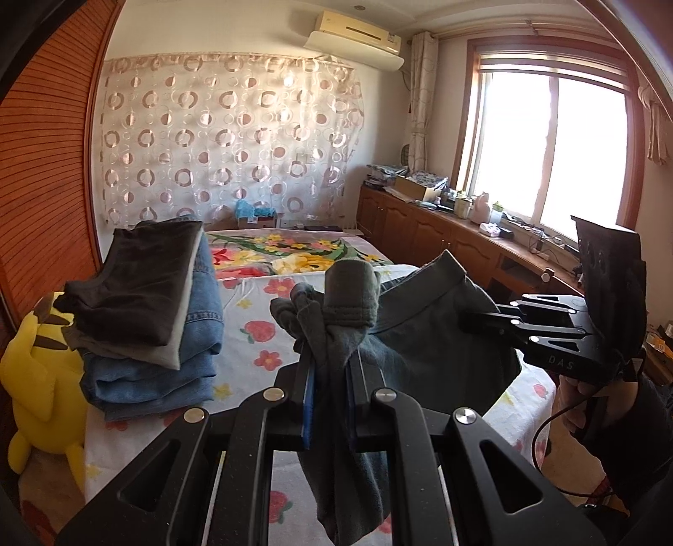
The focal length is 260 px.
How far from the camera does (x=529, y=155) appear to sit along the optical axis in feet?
3.969

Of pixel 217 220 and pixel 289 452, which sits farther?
pixel 217 220

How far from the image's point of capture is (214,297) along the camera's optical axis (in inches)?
10.74

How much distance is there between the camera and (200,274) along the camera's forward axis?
27.9 cm

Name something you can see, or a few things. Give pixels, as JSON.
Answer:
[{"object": "yellow plush toy", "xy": [38, 378]}, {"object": "pants", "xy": [442, 336]}]

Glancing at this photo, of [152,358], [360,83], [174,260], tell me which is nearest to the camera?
[152,358]

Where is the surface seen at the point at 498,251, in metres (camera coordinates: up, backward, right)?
(0.168, -1.162, 0.888)

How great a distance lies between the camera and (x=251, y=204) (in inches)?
74.61

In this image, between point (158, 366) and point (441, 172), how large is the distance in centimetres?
212.6

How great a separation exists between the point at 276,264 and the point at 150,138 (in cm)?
140.0

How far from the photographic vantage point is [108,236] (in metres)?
1.442

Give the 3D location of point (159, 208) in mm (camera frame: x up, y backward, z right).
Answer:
(561, -1574, -1264)

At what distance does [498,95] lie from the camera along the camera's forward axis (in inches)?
48.96

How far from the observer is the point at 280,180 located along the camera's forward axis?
1.886 m

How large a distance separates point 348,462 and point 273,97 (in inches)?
81.59

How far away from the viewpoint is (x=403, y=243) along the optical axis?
6.045ft

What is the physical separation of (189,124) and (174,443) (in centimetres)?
199.6

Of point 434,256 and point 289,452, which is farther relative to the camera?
point 434,256
